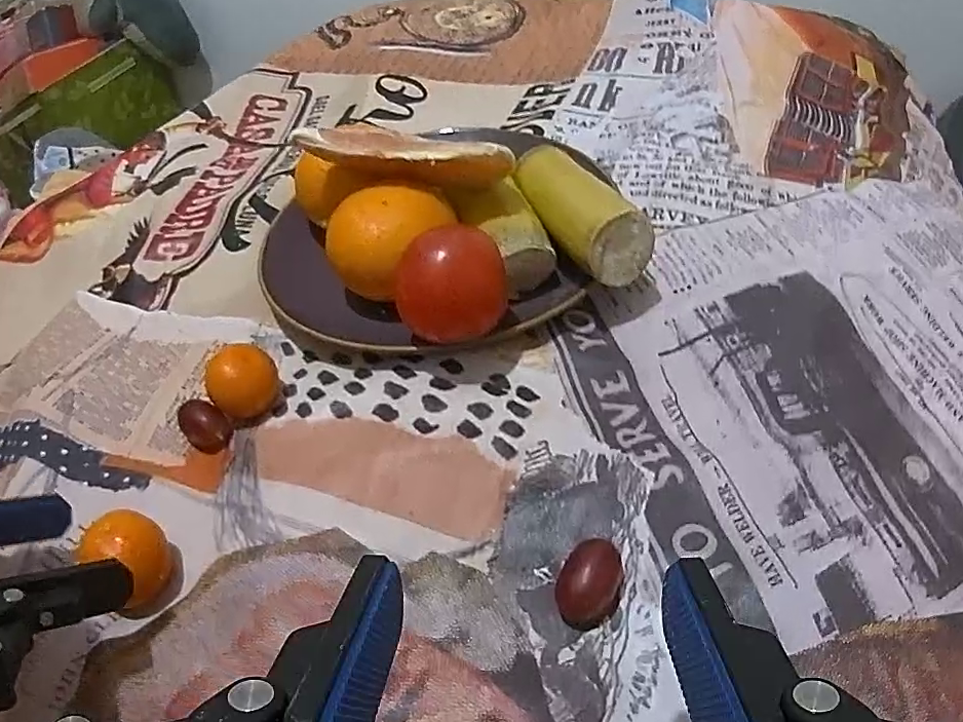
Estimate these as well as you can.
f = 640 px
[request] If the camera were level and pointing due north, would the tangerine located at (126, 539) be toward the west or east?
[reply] west
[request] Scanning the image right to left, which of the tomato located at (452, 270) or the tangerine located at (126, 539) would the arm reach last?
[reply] the tangerine
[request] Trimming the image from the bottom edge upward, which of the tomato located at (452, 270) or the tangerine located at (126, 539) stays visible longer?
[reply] the tomato
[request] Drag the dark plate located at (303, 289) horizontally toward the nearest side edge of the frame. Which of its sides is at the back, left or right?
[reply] right
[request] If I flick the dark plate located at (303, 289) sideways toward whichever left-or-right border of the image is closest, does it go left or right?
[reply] left
